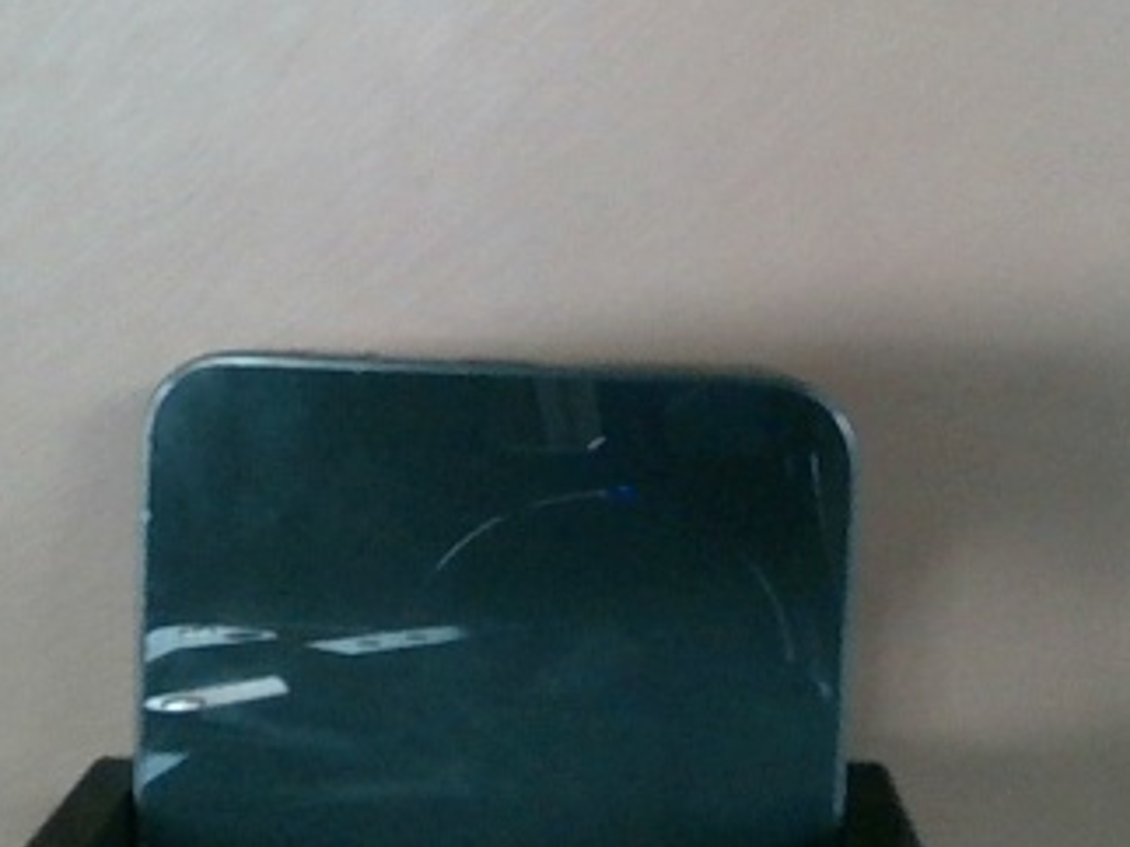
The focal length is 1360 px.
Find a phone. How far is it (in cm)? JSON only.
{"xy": [491, 687], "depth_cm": 14.2}
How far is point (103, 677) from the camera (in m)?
0.165
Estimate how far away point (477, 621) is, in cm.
14.2
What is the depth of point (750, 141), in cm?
15.9
